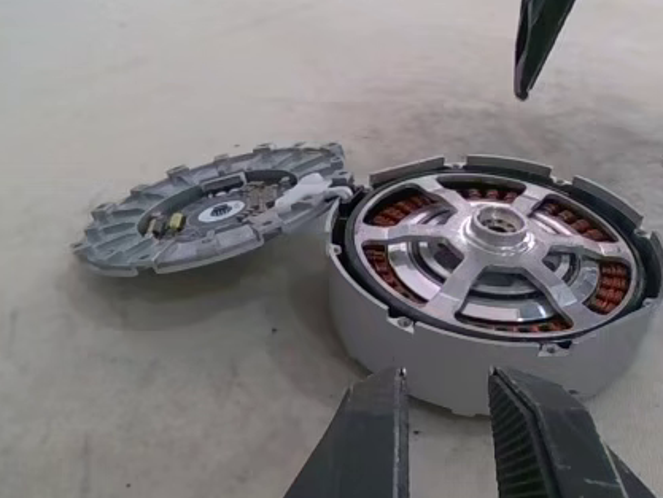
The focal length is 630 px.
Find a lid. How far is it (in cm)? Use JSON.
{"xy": [210, 225], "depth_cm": 18.6}
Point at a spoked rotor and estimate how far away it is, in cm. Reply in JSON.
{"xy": [496, 253], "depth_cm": 16.7}
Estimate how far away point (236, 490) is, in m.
0.135
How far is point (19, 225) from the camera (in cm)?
20.9
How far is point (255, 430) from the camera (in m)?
0.147
